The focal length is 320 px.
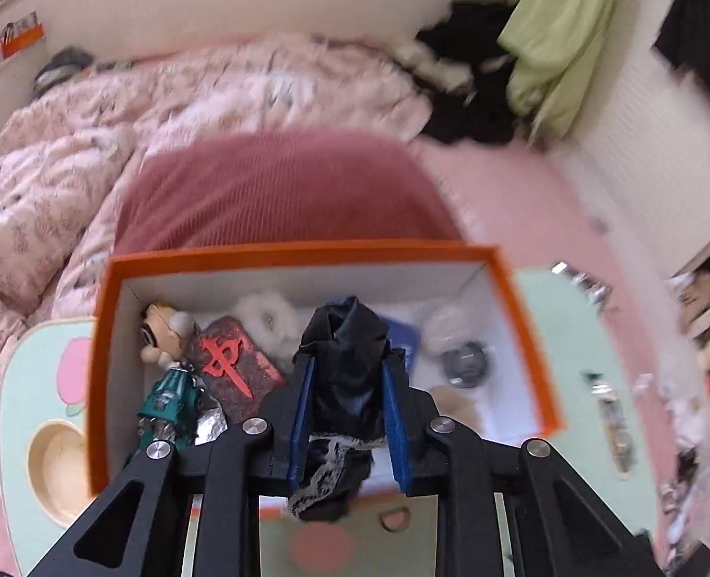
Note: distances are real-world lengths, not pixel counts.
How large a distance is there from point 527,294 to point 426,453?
255mm

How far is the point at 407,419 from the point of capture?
0.262 ft

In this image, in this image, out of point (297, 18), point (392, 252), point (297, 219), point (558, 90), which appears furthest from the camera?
point (297, 18)

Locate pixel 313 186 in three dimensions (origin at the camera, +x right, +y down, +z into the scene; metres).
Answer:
(-0.030, -0.074, 0.224)

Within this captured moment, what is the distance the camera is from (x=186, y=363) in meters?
0.150

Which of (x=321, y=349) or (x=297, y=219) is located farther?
(x=297, y=219)

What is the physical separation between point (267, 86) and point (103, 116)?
1.330 feet

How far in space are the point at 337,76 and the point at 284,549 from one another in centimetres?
93.7

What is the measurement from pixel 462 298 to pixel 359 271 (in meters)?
0.083

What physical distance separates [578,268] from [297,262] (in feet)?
2.256

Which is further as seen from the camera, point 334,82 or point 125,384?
point 334,82

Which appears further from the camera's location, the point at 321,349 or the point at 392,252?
the point at 392,252

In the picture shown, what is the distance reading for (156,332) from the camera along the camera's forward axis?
0.487 ft

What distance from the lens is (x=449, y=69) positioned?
91.8cm

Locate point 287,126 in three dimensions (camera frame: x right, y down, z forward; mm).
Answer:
(-106, -259, 458)

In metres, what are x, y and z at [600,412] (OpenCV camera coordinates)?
(0.230, 0.116, 0.216)

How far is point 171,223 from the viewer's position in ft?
0.685

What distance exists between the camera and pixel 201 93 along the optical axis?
606 millimetres

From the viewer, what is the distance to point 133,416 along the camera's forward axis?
126 millimetres

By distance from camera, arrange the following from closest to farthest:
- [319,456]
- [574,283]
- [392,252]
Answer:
[319,456] → [392,252] → [574,283]

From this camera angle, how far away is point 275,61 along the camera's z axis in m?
0.697

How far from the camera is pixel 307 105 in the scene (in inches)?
18.14

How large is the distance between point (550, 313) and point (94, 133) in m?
0.696
